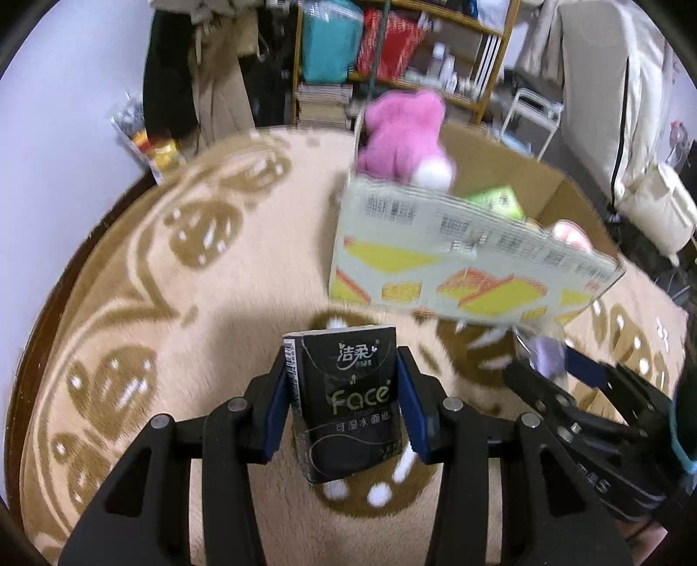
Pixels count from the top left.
[request] is the black tissue pack at pixel (343, 401) behind the pink plush toy at pixel (400, 135) depth-wise
A: Yes B: No
[reply] B: No
[request] How far does the point at (542, 117) lie from the point of view of this shot?
A: 21.8 inches B: 39.4 inches
[reply] A: 21.8 inches
[request] What's the depth to the point at (384, 408)?
A: 4.0 inches B: 1.9 inches
[reply] A: 4.0 inches
